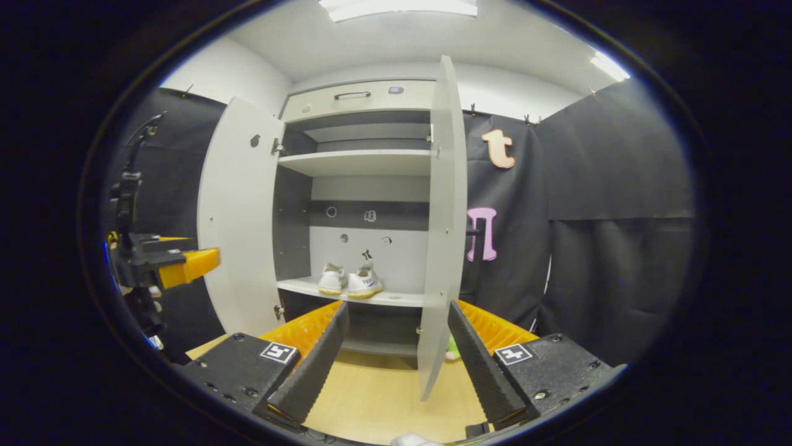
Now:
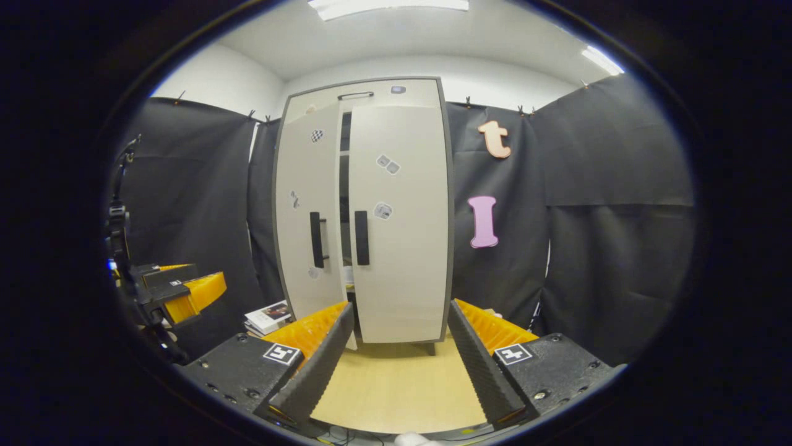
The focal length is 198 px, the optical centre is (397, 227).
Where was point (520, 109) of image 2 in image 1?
[526, 118]
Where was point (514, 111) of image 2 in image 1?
[520, 121]
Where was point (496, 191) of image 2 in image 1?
[497, 203]
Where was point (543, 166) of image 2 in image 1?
[548, 178]
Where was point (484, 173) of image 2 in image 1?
[485, 183]
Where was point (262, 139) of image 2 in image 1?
hidden
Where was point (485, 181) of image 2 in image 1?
[486, 191]
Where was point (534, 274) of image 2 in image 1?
[532, 290]
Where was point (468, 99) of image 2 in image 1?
[472, 106]
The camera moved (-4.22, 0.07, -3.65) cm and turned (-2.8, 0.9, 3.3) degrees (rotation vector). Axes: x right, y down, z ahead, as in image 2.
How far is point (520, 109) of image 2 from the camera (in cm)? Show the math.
Same point in image 1: (526, 118)
Lens distortion: too large to triangulate
Depth by eye ≈ 94.5 cm
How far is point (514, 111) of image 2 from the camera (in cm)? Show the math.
Same point in image 1: (520, 121)
Lens distortion: too large to triangulate
Depth by eye ≈ 95.7 cm
